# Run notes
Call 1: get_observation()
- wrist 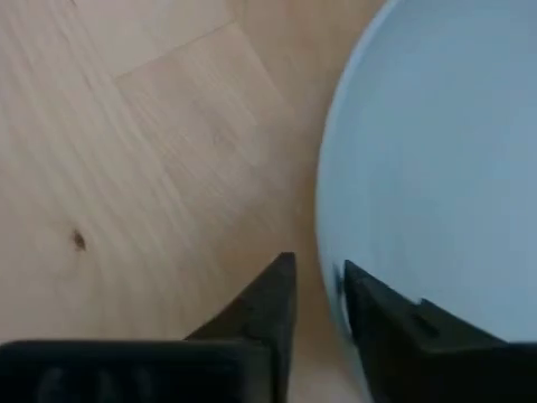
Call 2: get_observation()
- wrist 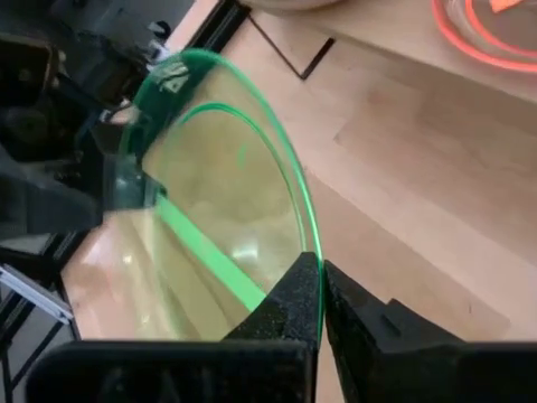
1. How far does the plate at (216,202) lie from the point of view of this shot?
around 0.170 meters
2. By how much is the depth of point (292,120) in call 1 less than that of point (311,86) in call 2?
0.348 meters
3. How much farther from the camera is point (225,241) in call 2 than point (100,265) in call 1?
0.054 meters
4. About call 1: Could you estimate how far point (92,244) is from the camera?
around 0.113 meters
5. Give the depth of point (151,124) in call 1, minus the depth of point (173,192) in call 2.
-0.067 meters
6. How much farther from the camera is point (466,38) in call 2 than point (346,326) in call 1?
0.098 meters
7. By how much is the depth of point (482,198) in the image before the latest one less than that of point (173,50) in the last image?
0.576 meters
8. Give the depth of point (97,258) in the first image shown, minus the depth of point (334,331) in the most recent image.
0.027 meters
